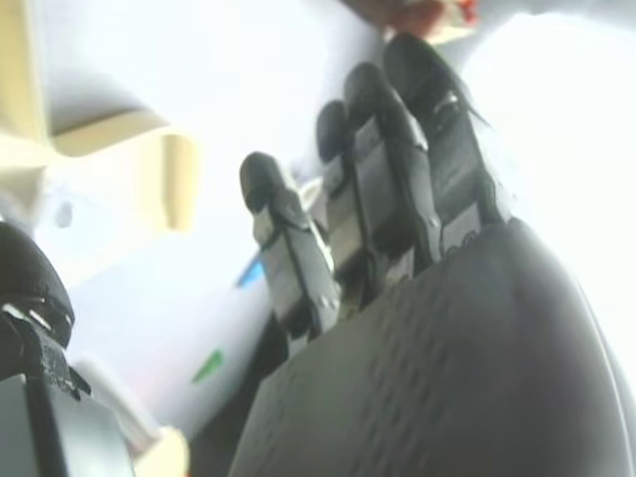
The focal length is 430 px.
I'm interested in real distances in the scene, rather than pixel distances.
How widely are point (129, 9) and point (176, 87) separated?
1.88 inches

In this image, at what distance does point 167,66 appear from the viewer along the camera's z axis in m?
0.194

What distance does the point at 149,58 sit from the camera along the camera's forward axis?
184mm

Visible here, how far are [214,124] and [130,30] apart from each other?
0.083m

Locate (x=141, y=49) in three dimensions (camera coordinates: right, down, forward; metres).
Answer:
(-0.072, -0.078, 0.178)

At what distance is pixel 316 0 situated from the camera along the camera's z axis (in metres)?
0.241

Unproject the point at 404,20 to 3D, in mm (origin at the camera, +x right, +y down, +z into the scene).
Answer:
(46, -118, 225)

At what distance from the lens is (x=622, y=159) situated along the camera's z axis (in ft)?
0.952

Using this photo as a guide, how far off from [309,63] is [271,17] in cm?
6.1

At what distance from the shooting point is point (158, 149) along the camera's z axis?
0.718ft

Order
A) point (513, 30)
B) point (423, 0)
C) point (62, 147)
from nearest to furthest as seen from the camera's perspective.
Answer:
point (62, 147), point (423, 0), point (513, 30)

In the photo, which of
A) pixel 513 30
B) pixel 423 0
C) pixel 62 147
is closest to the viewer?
pixel 62 147

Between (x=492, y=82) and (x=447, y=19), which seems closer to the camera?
(x=447, y=19)

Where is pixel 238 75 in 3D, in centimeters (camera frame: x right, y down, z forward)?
(-4.3, -8.9, 23.5)

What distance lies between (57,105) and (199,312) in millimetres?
274

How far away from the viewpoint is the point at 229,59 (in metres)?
0.222

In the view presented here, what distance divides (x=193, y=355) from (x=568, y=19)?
0.460 metres

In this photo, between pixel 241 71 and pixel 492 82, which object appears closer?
pixel 241 71

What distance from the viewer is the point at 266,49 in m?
0.238

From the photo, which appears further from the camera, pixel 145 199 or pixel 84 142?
pixel 145 199

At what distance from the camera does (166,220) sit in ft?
0.859

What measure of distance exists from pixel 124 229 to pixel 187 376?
13.09 inches

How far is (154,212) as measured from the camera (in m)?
0.251
